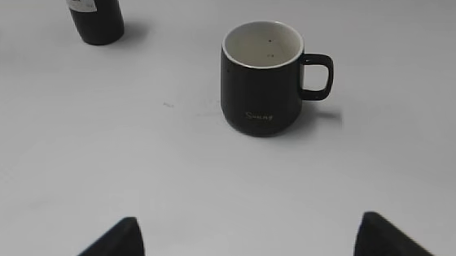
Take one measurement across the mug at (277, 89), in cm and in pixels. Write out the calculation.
Real size ≈ 11.3 cm
Opposite edges: (277, 22), (277, 132)
Size in the image = 132 - 22 = 110 px
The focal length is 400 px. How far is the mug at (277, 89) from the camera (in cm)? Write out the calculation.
Distance = focal length * real size / size in the image = 400 * 11.3 / 110 = 41.1 cm
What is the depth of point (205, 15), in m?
0.568
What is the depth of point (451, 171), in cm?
40.1
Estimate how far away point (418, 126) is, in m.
0.439
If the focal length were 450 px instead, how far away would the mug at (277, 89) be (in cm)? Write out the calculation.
Distance = focal length * real size / size in the image = 450 * 11.3 / 110 = 46.2 cm
